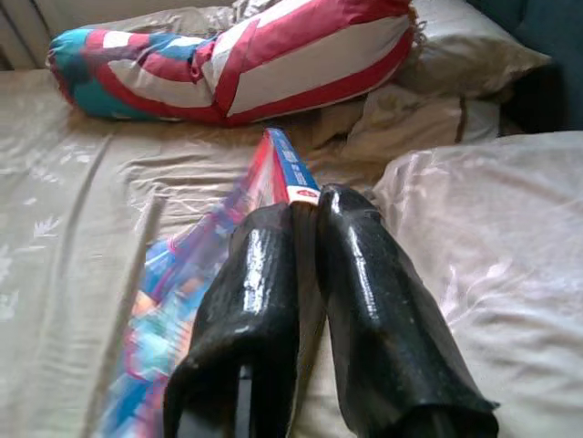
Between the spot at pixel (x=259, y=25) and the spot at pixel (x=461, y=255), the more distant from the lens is the spot at pixel (x=259, y=25).
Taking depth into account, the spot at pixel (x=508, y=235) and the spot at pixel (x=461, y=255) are 6 centimetres apart.
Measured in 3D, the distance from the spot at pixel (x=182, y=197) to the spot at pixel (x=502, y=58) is 67 centimetres.
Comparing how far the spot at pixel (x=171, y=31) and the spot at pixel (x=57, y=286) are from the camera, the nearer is the spot at pixel (x=57, y=286).
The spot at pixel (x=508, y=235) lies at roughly 41 centimetres from the camera.
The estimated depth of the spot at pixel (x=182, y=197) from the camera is 68 centimetres.
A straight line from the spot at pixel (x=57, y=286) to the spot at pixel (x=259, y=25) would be 58 centimetres long.
